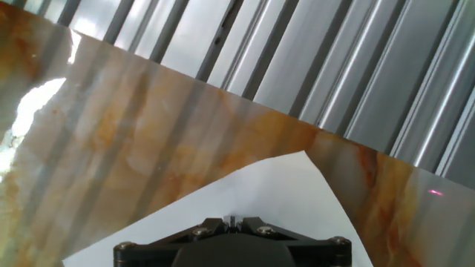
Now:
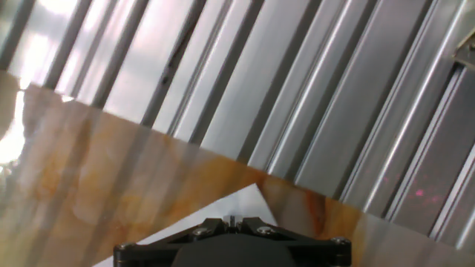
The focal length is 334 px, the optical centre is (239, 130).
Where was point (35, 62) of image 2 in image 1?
[96, 16]
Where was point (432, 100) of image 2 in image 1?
out of view
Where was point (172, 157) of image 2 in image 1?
[226, 110]
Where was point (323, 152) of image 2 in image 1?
[375, 107]
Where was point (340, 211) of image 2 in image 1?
[391, 165]
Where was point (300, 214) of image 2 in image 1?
[351, 168]
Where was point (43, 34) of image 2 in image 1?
out of view
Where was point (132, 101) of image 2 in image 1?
[188, 56]
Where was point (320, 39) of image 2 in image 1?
out of view
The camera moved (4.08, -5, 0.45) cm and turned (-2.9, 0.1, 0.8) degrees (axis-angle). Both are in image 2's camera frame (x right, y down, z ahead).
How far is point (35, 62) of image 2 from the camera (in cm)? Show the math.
In image 1: (96, 16)
Lens distortion: small
With the camera's turn undone = (96, 16) rotated by (2.9, -0.1, -0.8) degrees = (91, -1)
Shift in y = -1 - 62 = -63 px
Pixels from centre = -1 - 130 = -131 px
Depth = (focal length · move down - pixels from centre · move ahead) / shift = (334 · (-5) - (-131) · 0.45) / (-63) = (-1670 - (-58.95)) / (-63) = -1611.05 / (-63) = 25.6 cm
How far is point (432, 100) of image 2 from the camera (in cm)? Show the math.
In image 1: out of view, so can't triangulate
Depth by eye ≈ 25.8 cm
